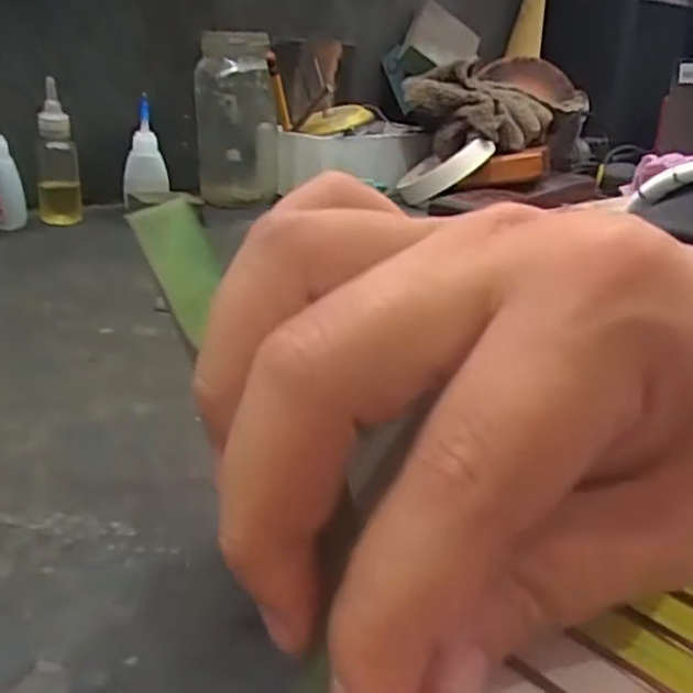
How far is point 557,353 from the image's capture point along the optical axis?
10.7 centimetres

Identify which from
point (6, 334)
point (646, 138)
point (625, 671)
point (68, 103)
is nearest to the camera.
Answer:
point (625, 671)

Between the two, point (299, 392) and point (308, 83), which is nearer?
point (299, 392)

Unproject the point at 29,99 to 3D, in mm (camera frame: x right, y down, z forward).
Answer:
(-219, -171, 499)

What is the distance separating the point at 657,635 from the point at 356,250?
0.304ft

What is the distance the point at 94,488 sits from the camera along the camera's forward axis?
21.9 centimetres

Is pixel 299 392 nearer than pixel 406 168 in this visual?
Yes

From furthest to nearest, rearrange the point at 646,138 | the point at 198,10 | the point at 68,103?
1. the point at 646,138
2. the point at 198,10
3. the point at 68,103

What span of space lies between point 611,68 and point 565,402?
1.013 m

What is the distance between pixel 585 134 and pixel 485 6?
0.705ft

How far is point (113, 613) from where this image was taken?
174 mm

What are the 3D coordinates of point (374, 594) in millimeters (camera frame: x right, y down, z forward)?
(4, 35, 103)

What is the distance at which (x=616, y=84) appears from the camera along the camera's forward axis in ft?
3.343

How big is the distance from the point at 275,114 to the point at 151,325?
33.0 centimetres

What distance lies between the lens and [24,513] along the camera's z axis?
209mm

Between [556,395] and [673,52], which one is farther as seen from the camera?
[673,52]

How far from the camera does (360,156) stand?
645 mm

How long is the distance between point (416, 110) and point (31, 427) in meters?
0.510

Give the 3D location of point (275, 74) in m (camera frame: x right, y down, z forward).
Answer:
(-0.057, -0.217, 0.576)

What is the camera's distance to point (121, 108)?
0.577m

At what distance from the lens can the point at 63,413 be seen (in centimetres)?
26.6

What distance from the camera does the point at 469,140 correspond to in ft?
2.065

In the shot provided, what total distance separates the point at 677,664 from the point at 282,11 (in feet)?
2.136
